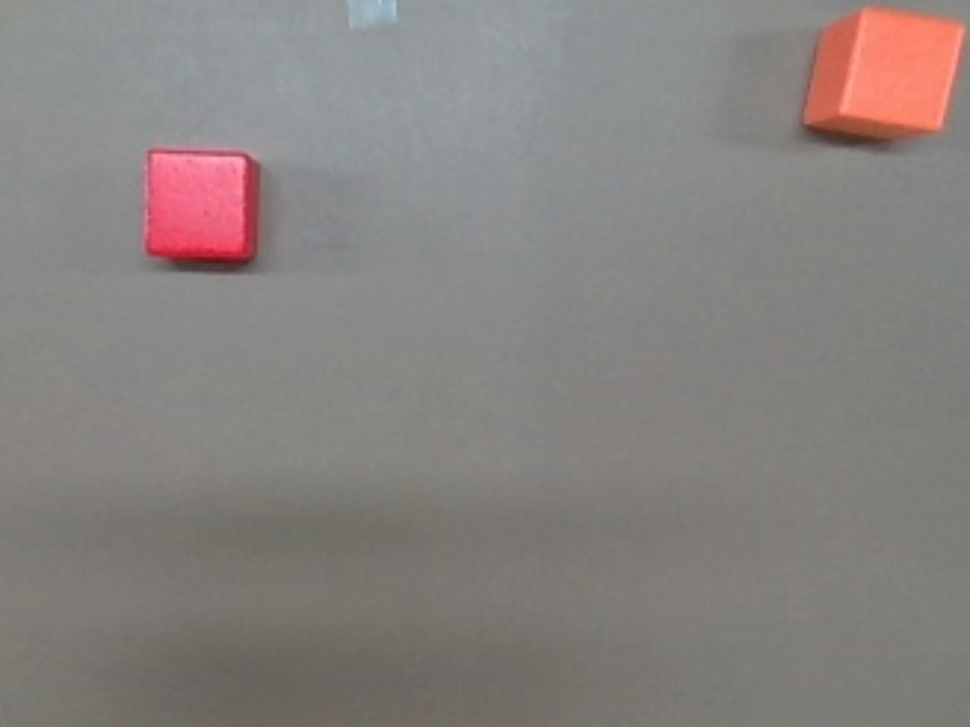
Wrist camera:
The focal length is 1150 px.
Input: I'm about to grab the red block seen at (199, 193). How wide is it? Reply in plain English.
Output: 5.1 centimetres wide.
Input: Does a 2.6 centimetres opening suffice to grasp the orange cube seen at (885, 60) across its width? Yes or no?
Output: no
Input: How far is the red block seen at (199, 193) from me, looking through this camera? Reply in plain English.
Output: That's 53.6 centimetres.
